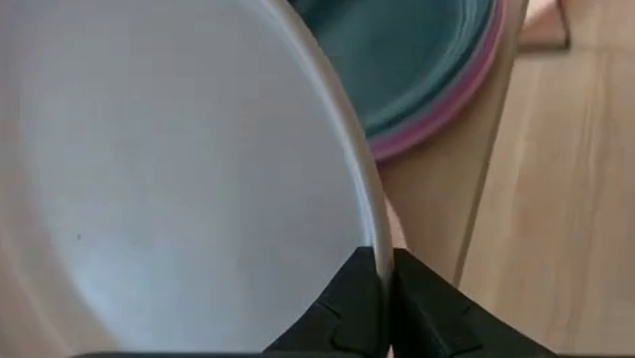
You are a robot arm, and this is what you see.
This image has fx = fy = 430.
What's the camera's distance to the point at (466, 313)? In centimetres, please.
I'd say 6.9 cm.
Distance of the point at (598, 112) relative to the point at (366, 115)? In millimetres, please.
That's roughly 243 mm.
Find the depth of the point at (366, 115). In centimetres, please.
The camera is 27.3 cm from the point at (366, 115).
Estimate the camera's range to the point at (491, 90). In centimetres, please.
It's about 27.6 cm away.
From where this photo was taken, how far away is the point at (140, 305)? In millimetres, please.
162 mm, roughly.
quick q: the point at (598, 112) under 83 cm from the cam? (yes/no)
yes
